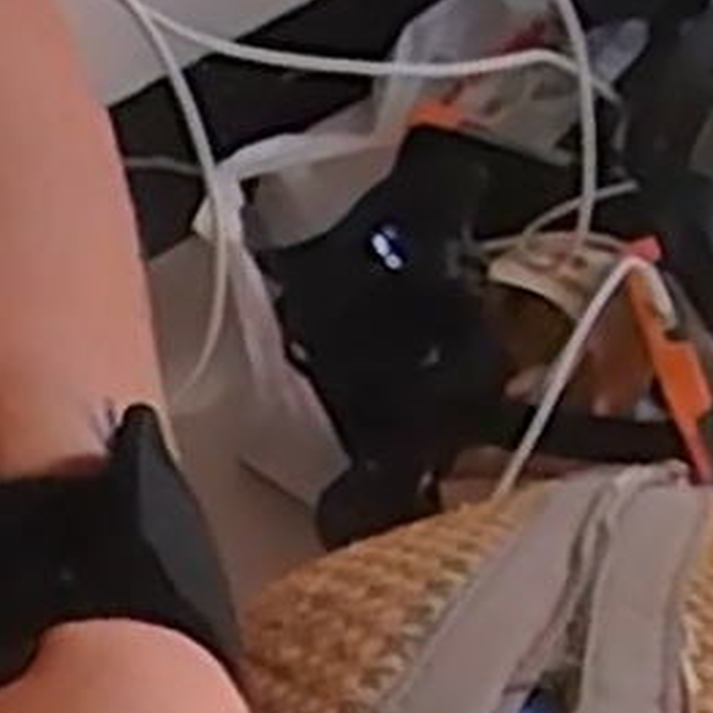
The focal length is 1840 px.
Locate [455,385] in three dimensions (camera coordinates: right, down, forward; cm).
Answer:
(3.8, 1.1, 70.7)

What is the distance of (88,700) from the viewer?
0.19 meters

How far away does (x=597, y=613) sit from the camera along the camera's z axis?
29.5 centimetres

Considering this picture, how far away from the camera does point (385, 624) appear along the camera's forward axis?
0.29 metres

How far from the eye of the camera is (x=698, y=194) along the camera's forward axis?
29.84 inches

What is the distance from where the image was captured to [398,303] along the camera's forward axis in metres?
0.69

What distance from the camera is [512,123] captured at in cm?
91.8

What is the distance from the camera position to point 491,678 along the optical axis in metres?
0.28

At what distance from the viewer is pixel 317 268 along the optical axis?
695 millimetres

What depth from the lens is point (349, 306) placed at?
0.70 metres
